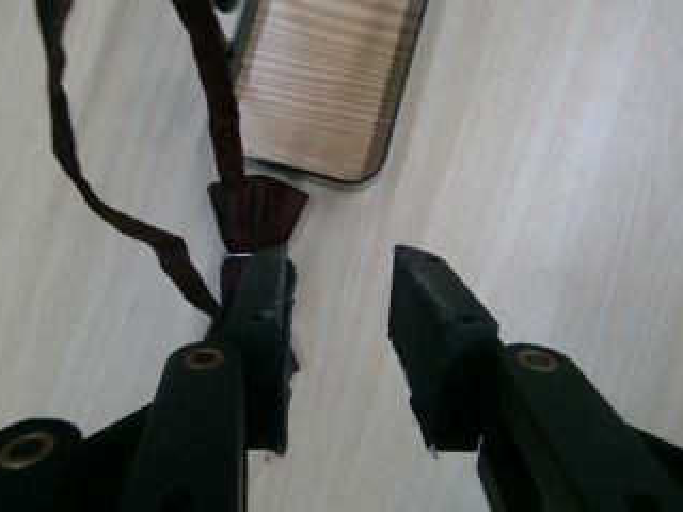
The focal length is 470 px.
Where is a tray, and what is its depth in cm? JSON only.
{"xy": [325, 82], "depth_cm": 27.0}
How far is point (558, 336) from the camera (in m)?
0.261
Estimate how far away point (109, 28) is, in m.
0.297
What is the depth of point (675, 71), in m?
0.259
